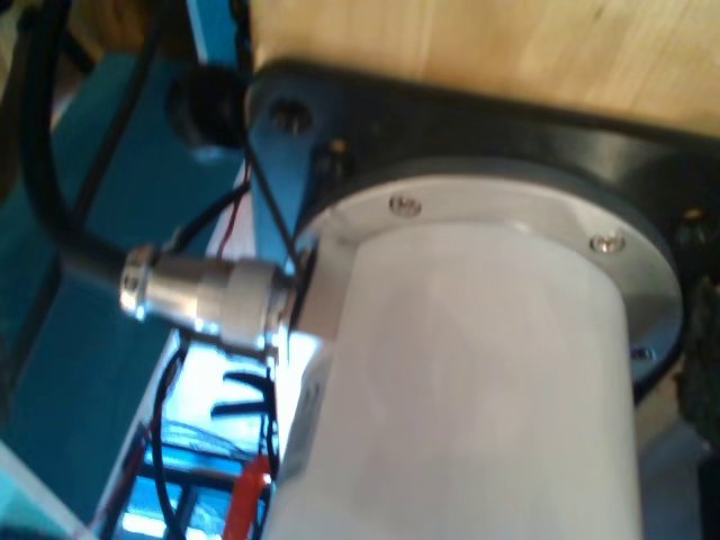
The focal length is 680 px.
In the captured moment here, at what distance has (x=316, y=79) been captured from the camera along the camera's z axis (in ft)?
0.55

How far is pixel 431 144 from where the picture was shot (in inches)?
6.91

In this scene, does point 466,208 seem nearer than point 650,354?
Yes

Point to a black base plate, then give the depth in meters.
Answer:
(451,118), 0.168 meters

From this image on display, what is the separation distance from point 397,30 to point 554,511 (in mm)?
110

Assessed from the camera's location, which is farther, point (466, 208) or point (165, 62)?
point (165, 62)

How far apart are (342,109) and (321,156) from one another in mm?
18

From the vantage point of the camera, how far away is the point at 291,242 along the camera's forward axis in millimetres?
202

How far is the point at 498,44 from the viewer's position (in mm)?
157

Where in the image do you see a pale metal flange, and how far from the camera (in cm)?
[529, 208], 17.8 cm

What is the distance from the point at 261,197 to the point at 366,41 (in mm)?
56

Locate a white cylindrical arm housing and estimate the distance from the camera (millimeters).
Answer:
[471, 381], 150 millimeters

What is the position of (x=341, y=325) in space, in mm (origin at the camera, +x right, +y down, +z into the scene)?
(-4, 13, 174)

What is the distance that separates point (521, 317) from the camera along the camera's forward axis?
0.530 feet

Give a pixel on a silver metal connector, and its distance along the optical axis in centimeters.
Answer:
(208, 294), 19.3 centimeters

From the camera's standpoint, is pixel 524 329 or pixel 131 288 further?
pixel 131 288

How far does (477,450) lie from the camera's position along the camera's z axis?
14.1 cm

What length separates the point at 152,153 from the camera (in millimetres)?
1109

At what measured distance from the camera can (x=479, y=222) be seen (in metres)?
0.18

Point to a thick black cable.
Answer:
[52,192]

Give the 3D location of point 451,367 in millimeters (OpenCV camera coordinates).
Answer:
(21, 21, 152)

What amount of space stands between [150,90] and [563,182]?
1.13m
